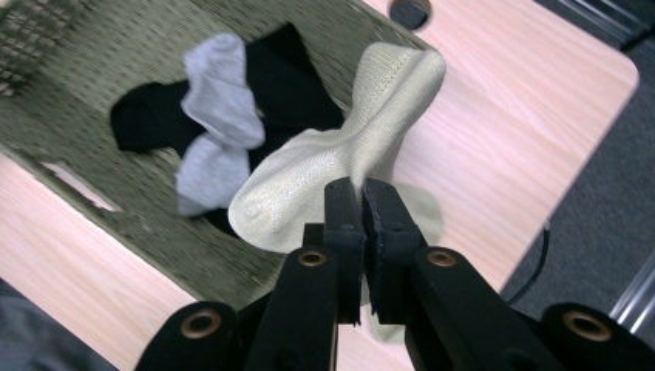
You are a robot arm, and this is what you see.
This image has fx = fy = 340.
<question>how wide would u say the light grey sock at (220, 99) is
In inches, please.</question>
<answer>2.9 inches, roughly.</answer>
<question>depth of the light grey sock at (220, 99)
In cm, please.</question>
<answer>Estimated at 35.0 centimeters.</answer>
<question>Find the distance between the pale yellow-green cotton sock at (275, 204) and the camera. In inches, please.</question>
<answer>Close to 5.8 inches.</answer>
